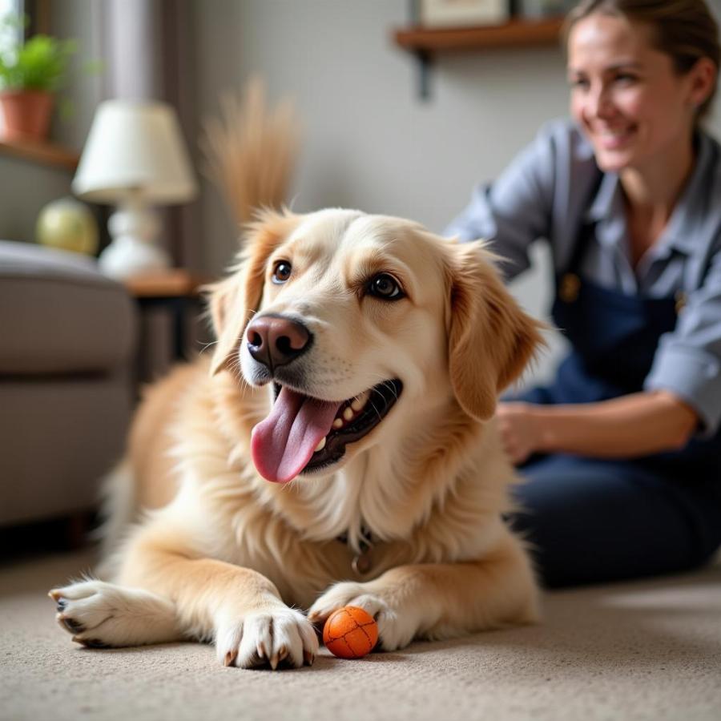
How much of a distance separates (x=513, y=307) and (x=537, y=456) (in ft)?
2.76

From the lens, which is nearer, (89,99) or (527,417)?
(527,417)

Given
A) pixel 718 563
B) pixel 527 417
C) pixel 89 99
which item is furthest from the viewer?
pixel 89 99

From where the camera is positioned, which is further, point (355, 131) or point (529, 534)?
point (355, 131)

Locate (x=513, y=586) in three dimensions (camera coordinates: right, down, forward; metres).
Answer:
(0.26, 0.38, 1.56)

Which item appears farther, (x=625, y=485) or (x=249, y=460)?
(x=625, y=485)

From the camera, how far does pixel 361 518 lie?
152 centimetres

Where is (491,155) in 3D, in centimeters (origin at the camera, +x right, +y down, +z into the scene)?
(58, -91, 412)

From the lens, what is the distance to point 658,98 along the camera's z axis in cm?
206

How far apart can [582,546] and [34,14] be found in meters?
3.35

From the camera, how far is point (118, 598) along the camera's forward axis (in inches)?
51.6

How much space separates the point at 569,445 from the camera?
2062mm

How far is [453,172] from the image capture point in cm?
416

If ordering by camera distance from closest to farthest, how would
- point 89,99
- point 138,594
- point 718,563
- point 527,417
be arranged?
point 138,594 → point 527,417 → point 718,563 → point 89,99

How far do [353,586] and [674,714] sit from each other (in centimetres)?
49

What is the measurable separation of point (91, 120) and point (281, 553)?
3.12 meters

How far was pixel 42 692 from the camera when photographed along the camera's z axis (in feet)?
3.50

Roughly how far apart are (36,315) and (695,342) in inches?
57.4

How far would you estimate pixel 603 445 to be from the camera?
6.77 ft

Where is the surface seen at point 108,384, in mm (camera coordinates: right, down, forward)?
(-672, 65, 2473)

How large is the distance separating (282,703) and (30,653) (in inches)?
17.9

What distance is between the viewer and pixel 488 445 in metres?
1.64

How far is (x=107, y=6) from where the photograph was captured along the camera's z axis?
13.3 ft
